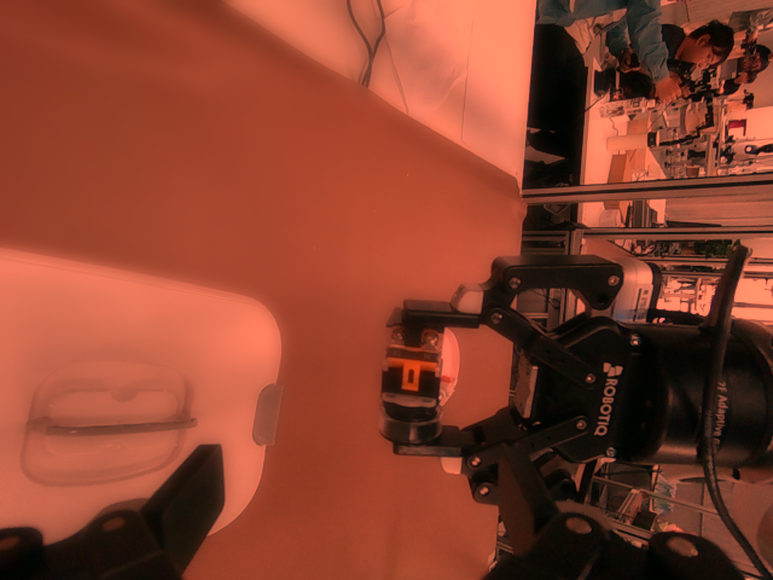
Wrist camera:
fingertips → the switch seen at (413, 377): 0.059 m
